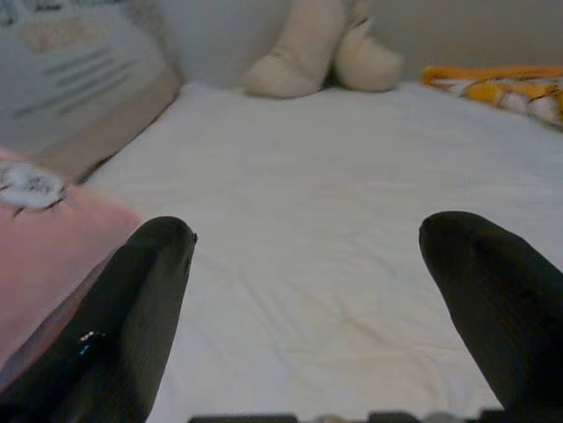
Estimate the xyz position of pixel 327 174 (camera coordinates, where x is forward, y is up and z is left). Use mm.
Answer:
(602, 57, -79)

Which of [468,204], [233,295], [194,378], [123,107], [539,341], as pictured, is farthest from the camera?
[123,107]

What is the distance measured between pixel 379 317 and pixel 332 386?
8.6 cm

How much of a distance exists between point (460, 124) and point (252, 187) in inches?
20.58

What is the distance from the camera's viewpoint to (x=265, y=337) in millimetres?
317

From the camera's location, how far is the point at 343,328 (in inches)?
12.75

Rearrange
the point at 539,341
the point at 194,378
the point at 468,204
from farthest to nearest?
the point at 468,204 → the point at 194,378 → the point at 539,341

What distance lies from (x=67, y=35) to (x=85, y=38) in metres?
0.057

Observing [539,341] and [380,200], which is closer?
[539,341]

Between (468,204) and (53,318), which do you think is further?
(468,204)

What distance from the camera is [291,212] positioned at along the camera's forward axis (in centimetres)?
50.3

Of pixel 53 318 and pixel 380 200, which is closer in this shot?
pixel 53 318

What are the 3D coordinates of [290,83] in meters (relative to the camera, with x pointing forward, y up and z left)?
(1.009, 0.354, -0.029)

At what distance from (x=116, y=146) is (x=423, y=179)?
590mm

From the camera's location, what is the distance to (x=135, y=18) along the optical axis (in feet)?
3.052

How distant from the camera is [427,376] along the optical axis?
282 millimetres

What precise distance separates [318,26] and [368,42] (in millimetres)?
149

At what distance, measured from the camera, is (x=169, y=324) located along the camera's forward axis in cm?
8.4

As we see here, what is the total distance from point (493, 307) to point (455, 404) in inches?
9.42

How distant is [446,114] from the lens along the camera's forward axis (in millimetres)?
855

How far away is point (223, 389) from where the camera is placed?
0.908 feet

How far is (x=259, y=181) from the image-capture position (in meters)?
0.587

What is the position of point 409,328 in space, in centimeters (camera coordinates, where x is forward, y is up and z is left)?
(32.3, -10.7, -11.6)
